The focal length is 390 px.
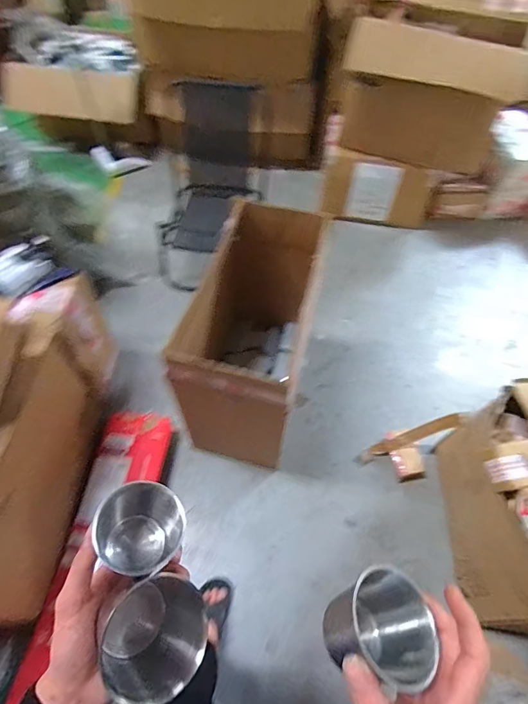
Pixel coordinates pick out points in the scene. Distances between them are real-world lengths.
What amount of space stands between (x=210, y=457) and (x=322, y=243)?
0.841 meters

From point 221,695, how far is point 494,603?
0.811 meters

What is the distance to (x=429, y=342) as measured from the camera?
6.229 ft

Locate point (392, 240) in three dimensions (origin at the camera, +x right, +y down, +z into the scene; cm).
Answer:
(68.2, -59.3, 208.3)

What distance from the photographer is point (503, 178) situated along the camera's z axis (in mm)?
2016

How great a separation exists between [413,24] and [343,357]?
144.3 cm

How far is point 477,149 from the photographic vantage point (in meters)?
1.943

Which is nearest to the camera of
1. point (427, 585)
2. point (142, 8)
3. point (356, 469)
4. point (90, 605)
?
point (90, 605)

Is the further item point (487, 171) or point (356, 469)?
point (487, 171)

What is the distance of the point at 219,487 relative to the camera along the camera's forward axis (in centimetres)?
140.2

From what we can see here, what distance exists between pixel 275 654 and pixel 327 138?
2.253 m

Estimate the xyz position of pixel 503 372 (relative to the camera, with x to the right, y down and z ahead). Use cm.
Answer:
(110.1, 9.6, 179.6)

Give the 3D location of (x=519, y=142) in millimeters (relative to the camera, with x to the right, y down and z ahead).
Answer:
(1398, -1145, 2137)

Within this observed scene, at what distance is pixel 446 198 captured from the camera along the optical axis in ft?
6.994

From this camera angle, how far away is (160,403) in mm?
1612

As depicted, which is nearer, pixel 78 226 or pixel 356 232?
pixel 78 226

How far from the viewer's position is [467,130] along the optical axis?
1.897 metres

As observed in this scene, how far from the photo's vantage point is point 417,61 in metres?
1.743

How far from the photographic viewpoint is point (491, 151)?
6.395ft

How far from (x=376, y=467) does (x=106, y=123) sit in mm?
2527

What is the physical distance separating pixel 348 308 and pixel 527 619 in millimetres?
1319

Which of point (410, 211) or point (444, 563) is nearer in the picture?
point (444, 563)

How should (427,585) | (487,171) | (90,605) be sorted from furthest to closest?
(487,171) → (427,585) → (90,605)
